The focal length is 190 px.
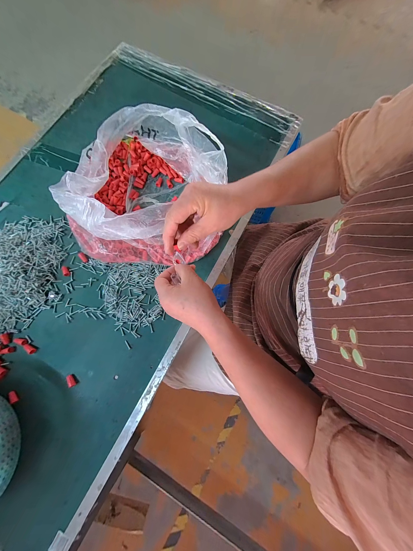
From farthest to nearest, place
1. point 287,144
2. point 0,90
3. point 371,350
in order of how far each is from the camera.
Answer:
1. point 0,90
2. point 287,144
3. point 371,350

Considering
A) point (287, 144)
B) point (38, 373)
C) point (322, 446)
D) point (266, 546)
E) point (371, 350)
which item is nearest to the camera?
point (371, 350)

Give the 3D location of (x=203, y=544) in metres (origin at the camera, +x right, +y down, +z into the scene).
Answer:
(-0.013, 1.278, 0.908)

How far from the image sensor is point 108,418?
0.367m

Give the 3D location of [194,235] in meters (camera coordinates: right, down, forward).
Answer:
(-0.016, -0.054, 0.258)

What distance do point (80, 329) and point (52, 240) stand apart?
21.9 cm

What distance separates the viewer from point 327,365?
0.675 feet

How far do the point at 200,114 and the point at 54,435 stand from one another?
822mm

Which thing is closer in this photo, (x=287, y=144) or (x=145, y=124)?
(x=145, y=124)

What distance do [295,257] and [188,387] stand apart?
0.415 meters

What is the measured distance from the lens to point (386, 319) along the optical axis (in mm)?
147

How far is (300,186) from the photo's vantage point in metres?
0.282

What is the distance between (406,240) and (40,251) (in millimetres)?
597

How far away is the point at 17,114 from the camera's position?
151.8cm

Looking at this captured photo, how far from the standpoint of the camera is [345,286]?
17.9 centimetres

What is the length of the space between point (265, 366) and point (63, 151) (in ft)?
2.246

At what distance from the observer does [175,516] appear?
2.998 feet

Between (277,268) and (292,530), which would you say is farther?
(292,530)

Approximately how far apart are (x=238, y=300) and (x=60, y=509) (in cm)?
49.4

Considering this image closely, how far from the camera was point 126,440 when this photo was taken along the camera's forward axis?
1.186ft

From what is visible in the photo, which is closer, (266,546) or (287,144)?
(287,144)

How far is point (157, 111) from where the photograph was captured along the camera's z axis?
1.396 feet

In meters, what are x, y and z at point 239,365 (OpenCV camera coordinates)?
(0.042, 0.114, 0.240)
